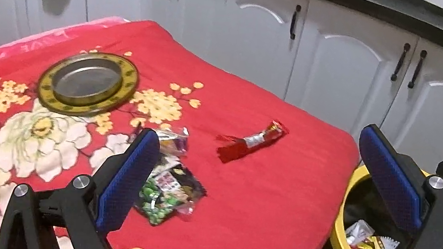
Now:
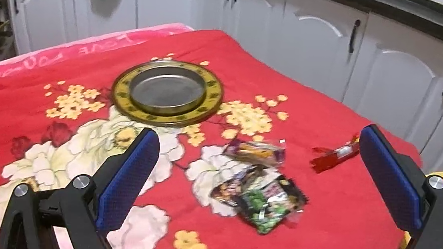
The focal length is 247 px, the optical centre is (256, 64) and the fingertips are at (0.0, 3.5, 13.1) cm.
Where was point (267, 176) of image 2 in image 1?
[167, 165]
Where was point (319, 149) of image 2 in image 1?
[223, 137]
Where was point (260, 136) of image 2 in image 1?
[167, 124]
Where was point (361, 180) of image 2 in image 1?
[275, 172]
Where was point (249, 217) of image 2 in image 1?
[139, 206]
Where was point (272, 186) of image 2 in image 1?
[164, 175]
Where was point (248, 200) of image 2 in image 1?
[140, 189]
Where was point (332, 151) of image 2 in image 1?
[240, 139]
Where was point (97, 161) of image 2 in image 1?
[16, 149]
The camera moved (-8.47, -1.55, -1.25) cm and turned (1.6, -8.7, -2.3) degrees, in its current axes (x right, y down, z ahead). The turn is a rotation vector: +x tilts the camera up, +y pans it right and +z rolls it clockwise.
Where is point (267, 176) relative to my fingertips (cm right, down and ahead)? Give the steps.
Same point in image 1: (167, 165)
Lens distortion: too large to triangulate
Depth by eye ≈ 28.9 cm
Right of the camera ≈ 1.5 cm
Down from the camera ≈ 14.3 cm
Offset = (right, down, depth) − fingertips = (1.5, 14.3, 28.9) − (0.0, 3.5, 13.1) = (1.5, 10.8, 15.8) cm
Between the fingers? no
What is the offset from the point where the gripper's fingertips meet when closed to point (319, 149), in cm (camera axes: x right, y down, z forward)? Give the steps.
Same point in image 1: (223, 137)
Lens distortion: too large to triangulate
Depth by eye ≈ 31.3 cm
Right of the camera ≈ 8.5 cm
Down from the camera ≈ 11.6 cm
Offset = (right, down, depth) − fingertips = (8.5, 11.6, 31.3) − (0.0, 3.5, 13.1) = (8.5, 8.1, 18.2) cm
Between the fingers? no
